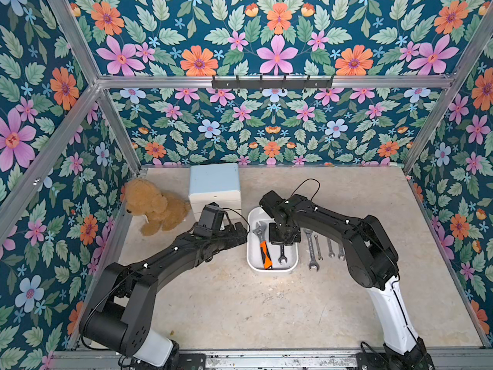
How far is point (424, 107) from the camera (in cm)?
105.0
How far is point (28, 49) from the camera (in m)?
0.70
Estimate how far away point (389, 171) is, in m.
1.22
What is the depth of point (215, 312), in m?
0.85
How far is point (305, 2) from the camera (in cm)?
78.3
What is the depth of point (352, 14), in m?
0.81
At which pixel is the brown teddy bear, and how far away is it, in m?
(160, 209), 0.921 m
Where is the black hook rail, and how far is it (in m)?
(238, 84), 0.937 m
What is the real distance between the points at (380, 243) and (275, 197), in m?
0.34
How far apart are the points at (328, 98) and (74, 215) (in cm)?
93.7
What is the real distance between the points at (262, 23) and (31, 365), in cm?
109.5
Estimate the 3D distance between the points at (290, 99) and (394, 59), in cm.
35.2
